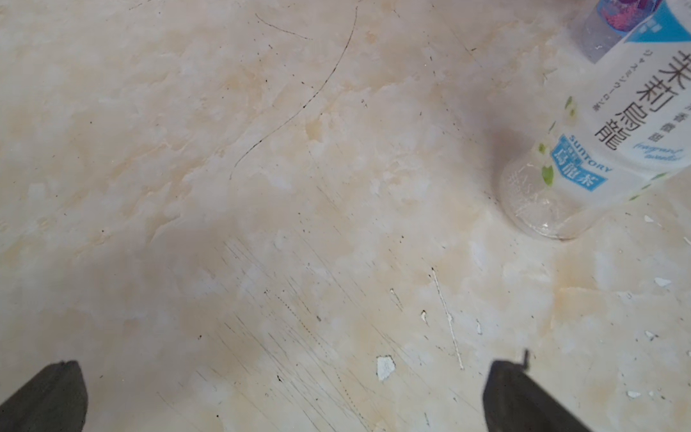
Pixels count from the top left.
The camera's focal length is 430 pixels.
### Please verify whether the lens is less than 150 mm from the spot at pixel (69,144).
No.

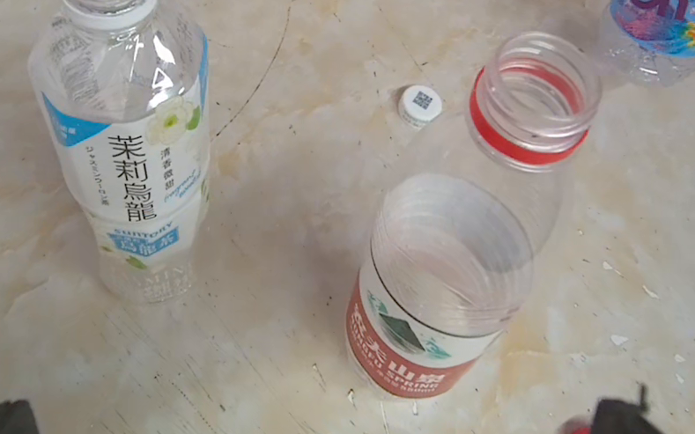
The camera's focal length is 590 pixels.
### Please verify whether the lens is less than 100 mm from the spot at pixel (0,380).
No.

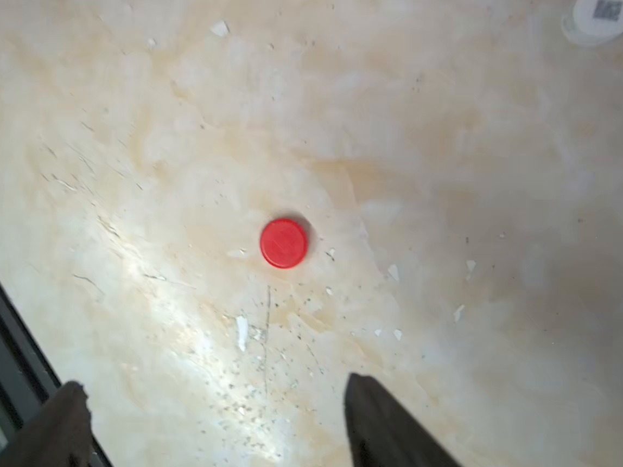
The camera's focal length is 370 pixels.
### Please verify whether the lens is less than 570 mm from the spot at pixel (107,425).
Yes.

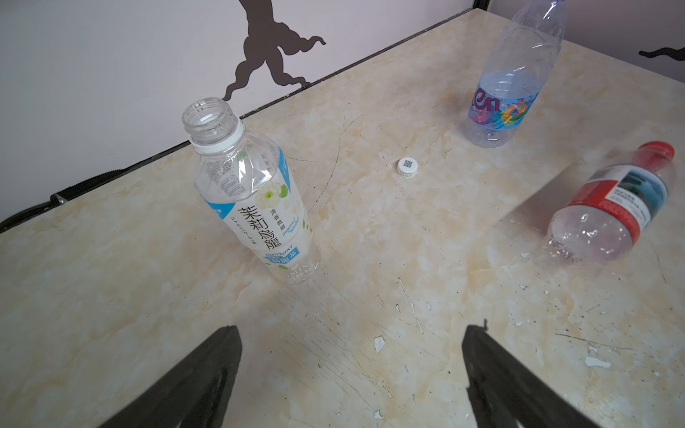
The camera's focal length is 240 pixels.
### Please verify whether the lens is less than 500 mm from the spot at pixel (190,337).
Yes.

